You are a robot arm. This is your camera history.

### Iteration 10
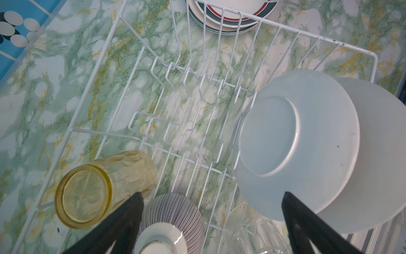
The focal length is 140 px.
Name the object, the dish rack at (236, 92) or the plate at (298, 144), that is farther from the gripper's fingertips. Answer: The dish rack

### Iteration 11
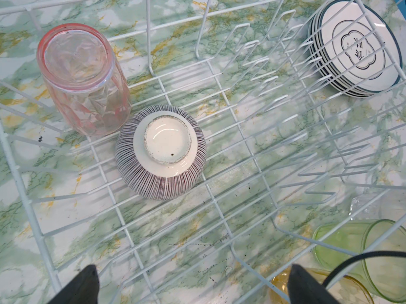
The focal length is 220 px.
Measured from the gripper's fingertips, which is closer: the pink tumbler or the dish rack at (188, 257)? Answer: The pink tumbler
